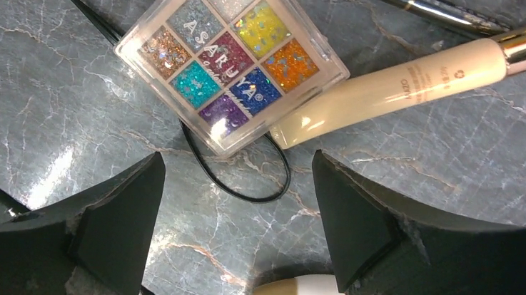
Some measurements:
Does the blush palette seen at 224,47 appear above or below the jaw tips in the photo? Above
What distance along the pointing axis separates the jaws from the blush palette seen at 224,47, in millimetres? 25
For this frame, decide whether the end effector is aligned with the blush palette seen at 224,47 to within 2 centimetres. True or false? False
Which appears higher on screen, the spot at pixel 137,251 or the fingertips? The fingertips
